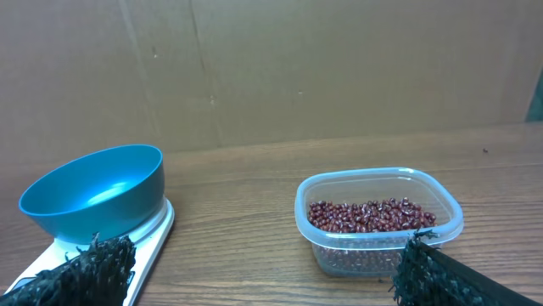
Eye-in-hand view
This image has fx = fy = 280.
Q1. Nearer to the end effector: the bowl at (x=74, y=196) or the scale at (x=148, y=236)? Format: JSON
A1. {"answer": "scale"}

